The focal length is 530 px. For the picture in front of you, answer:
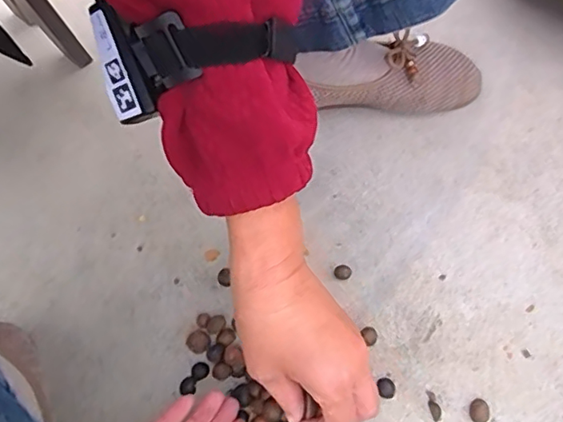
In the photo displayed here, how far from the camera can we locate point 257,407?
412 mm

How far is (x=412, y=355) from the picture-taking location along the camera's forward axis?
1.366 feet

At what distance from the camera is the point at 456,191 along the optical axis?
18.89 inches

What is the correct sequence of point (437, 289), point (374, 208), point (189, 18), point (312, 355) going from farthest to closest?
point (374, 208) → point (437, 289) → point (312, 355) → point (189, 18)

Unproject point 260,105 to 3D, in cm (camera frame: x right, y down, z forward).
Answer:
(-1.0, -5.5, 27.9)

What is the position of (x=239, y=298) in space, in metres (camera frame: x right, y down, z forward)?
(-0.024, 0.052, 0.322)

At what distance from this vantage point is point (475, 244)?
452 mm

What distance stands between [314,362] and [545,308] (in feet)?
0.719

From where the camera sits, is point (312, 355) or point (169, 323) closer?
point (312, 355)

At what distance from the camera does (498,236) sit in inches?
17.73

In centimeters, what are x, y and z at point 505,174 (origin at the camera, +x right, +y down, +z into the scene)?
(21.1, -3.4, 47.8)

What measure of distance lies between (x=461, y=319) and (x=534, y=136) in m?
0.206

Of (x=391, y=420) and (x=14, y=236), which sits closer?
(x=391, y=420)

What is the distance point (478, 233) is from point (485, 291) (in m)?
0.055

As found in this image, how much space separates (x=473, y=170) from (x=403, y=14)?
162 mm

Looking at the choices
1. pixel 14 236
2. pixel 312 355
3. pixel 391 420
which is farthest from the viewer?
pixel 14 236

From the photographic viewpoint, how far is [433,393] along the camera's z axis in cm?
39.9

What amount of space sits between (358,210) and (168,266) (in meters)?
0.180

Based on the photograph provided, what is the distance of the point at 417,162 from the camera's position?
1.645ft

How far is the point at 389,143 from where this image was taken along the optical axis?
0.526m

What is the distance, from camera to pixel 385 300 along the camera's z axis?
44.3 centimetres

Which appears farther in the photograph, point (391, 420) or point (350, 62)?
point (350, 62)

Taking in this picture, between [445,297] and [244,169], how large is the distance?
233 mm
